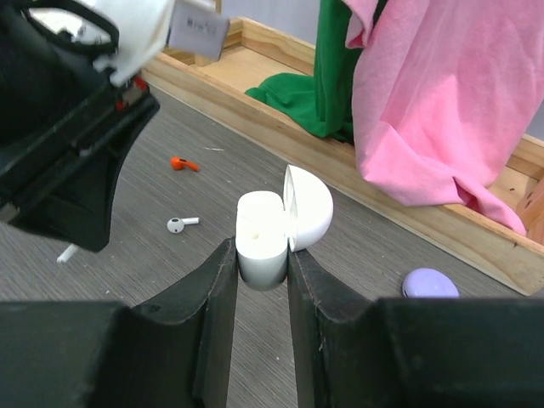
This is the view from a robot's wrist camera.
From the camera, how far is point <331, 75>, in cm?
roughly 31.0 centimetres
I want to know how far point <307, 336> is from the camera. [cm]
roughly 7.1 centimetres
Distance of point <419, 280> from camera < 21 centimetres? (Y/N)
N
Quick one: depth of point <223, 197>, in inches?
roughly 14.4 inches
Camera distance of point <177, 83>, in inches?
roughly 18.3 inches
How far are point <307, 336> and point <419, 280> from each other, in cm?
roughly 26.7 centimetres
